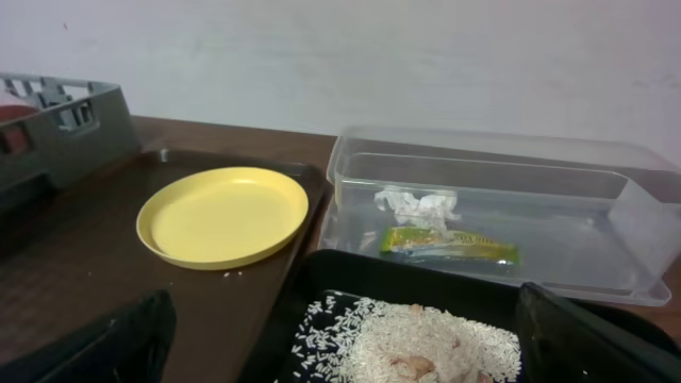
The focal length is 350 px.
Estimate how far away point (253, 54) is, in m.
0.578
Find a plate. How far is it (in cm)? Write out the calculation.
Location: (223, 217)
Edges: (138, 235), (307, 202)
Span in the image = sqrt((307 - 138)^2 + (235 - 202)^2) = 172 px
Actual span: about 18.0 cm
Depth = focal length * actual span / span in the image = 350 * 18.0 / 172 = 36.6 cm
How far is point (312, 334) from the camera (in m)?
0.273
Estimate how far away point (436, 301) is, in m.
0.289
